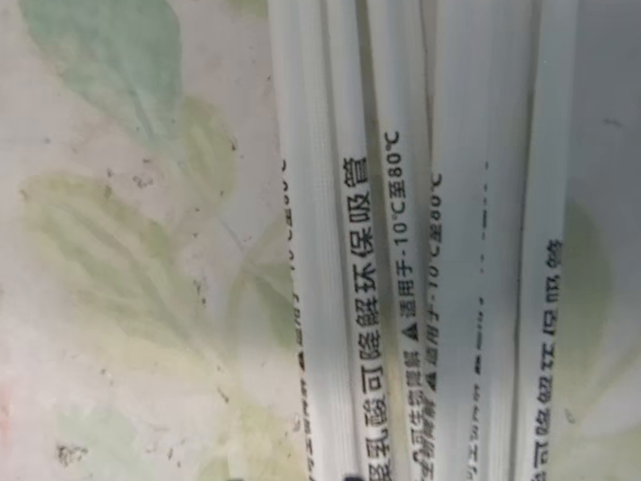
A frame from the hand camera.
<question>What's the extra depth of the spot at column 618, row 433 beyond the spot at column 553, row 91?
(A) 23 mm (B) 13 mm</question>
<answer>A</answer>
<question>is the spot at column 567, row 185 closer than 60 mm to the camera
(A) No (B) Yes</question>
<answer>A</answer>
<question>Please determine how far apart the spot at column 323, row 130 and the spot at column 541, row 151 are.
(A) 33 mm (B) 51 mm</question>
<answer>B</answer>
